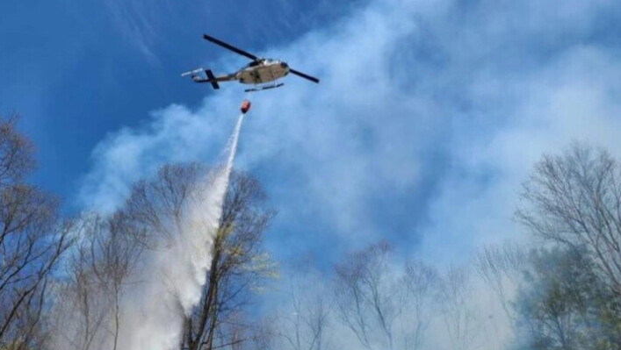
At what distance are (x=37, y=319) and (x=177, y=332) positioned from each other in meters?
7.29

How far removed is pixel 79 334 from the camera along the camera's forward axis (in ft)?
74.1

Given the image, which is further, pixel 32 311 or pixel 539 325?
pixel 539 325

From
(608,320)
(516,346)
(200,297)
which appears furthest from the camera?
(516,346)

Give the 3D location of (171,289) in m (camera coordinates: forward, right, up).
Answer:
(20.43, -6.05, -4.97)

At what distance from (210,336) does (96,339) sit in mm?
6320

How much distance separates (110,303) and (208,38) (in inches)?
524

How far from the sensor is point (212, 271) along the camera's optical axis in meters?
20.7

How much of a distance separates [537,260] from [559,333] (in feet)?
15.5

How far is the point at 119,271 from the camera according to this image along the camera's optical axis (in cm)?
2296

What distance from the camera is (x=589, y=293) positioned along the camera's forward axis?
27092 millimetres

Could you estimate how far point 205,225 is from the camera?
2145 cm

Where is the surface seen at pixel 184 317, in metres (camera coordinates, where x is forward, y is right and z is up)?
(20.01, -5.40, -6.11)

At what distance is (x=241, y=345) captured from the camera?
1170 inches

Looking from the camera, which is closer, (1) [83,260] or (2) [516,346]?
(1) [83,260]

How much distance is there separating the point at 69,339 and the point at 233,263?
930 centimetres

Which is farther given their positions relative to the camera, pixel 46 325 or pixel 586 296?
pixel 586 296

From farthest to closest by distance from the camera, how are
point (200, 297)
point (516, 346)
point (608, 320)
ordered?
point (516, 346), point (608, 320), point (200, 297)

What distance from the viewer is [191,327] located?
64.9 ft

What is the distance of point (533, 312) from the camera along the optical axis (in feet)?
95.7

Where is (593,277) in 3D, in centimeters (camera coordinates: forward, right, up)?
(2678, 1614, -586)

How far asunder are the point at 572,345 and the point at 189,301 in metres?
21.0

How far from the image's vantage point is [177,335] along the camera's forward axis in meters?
19.6
